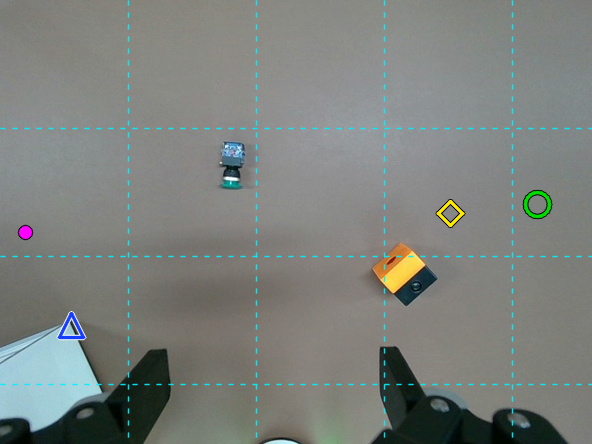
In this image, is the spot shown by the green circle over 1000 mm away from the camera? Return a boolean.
false
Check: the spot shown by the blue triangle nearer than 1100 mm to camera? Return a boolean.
true
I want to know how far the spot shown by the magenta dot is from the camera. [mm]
The distance from the camera to the spot shown by the magenta dot is 677 mm.
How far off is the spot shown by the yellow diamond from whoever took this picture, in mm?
In camera coordinates, the spot shown by the yellow diamond has a depth of 651 mm.
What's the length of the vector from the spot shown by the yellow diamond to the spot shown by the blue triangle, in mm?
From the spot shown by the yellow diamond to the spot shown by the blue triangle it is 760 mm.
